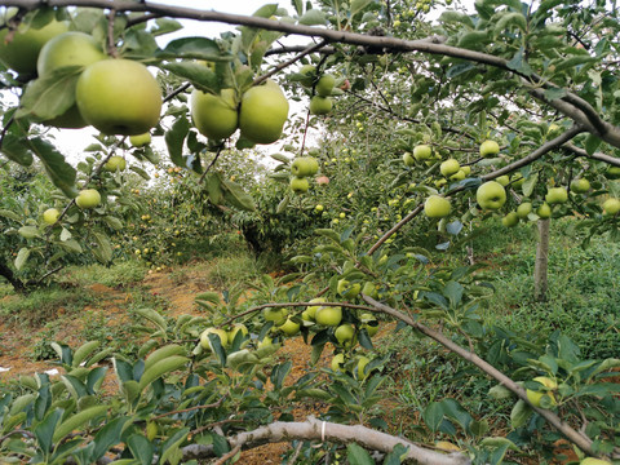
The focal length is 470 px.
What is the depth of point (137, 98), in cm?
45.9
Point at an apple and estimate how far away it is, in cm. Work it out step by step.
Location: (119, 97)
Edge pixels: (78, 82), (159, 111)
Size in pixels = sqrt((159 - 78)^2 + (111 - 82)^2) = 86 px
Actual size ≈ 8.3 cm
Depth = focal length * actual size / size in pixels = 470 * 8.3 / 86 = 45.4 cm
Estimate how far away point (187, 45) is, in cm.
47.4
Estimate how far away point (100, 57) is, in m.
0.46
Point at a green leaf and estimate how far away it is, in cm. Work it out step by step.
Location: (49, 94)
Edge pixels: (16, 116), (83, 69)
Size in pixels = sqrt((83 - 16)^2 + (116 - 69)^2) = 82 px
Actual size ≈ 7.5 cm
Depth = focal length * actual size / size in pixels = 470 * 7.5 / 82 = 43.0 cm
